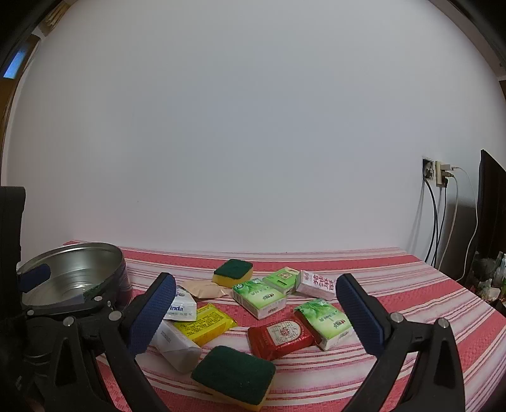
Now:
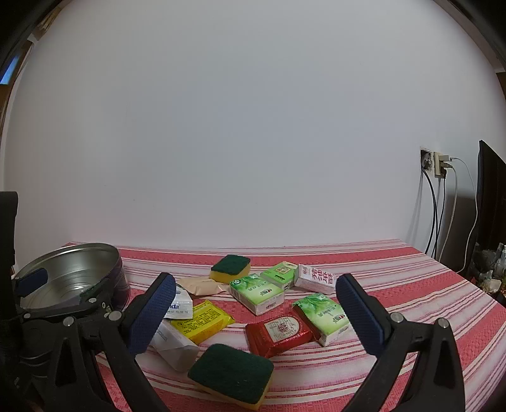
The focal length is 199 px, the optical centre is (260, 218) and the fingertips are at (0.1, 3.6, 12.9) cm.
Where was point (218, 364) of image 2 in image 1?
[221, 366]
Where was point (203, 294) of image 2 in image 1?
[206, 297]
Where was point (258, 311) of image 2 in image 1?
[260, 315]
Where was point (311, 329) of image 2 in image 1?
[313, 334]
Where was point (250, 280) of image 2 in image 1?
[253, 285]
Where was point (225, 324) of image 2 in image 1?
[227, 327]
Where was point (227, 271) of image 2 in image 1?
[230, 275]
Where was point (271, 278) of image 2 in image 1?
[274, 283]
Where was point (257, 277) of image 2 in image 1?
[260, 282]
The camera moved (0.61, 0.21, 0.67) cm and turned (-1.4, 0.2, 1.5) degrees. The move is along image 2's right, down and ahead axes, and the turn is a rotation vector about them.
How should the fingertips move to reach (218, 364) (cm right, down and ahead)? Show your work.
Match in image 1: (221, 366)
Lens distortion: too large to triangulate
Depth ≈ 14.4 cm
Right of the camera ≈ -3.8 cm
Down from the camera ≈ 13.4 cm
Offset = (right, down, depth) - fingertips = (-3.8, 13.4, 14.4) - (0.1, 3.6, 12.9) = (-3.9, 9.8, 1.5) cm
Would closing now pinch that exact spot? no
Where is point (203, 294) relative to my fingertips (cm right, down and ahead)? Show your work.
Match in image 1: (206, 297)
Lens distortion: small
With the camera's turn undone = (206, 297) rotated by (1.4, -0.2, -1.5) degrees = (208, 293)
Shift in x = 208 - 203 = 5 px, too small to triangulate
Depth ≈ 31.4 cm
Right of the camera ≈ -9.8 cm
Down from the camera ≈ 13.0 cm
Offset = (right, down, depth) - fingertips = (-9.8, 13.0, 31.4) - (0.1, 3.6, 12.9) = (-9.9, 9.4, 18.5) cm
Would closing now pinch that exact spot? no
